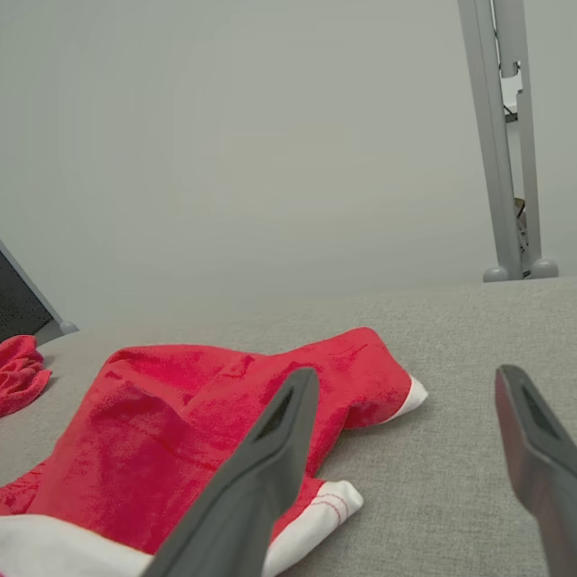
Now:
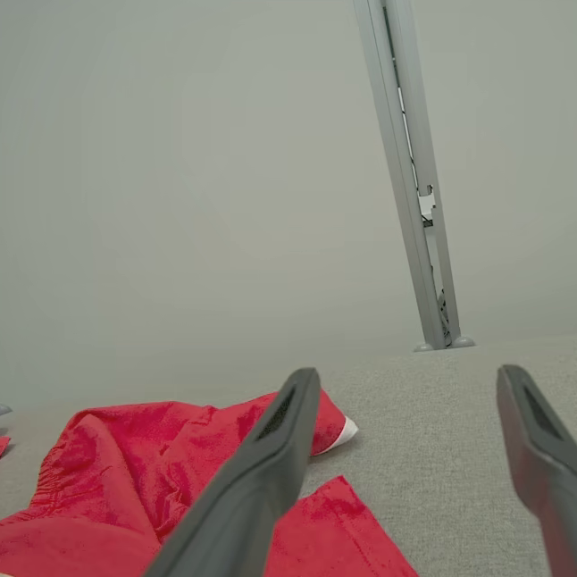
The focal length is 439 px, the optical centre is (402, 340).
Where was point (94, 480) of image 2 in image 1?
[118, 436]
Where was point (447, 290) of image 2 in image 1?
[528, 200]
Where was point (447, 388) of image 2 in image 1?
[544, 339]
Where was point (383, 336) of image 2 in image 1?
[449, 257]
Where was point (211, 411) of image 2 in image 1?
[247, 360]
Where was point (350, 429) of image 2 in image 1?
[417, 393]
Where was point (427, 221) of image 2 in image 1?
[510, 115]
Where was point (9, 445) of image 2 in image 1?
[51, 379]
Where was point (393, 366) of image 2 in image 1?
[468, 303]
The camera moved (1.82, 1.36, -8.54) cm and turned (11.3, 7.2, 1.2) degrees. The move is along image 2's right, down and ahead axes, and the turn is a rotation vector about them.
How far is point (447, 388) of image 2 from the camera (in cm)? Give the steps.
Match in image 1: (544, 339)
Lens distortion: small
Corrected for the turn = (544, 339) rotated by (-11.3, -7.2, -1.2) degrees = (488, 423)
Shift in x = 488 − 447 = 41 px
Pixels from centre = 488 − 402 = 86 px
Depth = (focal length × move right − pixels from centre × move ahead) / shift = (439 × 1.82 − 86 × (-8.54)) / 41 = (798.98 − (-734.44)) / 41 = 1533.42 / 41 = 37.4 cm
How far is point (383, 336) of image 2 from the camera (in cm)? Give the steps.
Match in image 1: (449, 257)
Lens distortion: small
Corrected for the turn = (449, 257) rotated by (-11.3, -7.2, -1.2) degrees = (392, 344)
Shift in x = 392 − 383 = 9 px, too small to triangulate
Depth by eye ≈ 77.2 cm
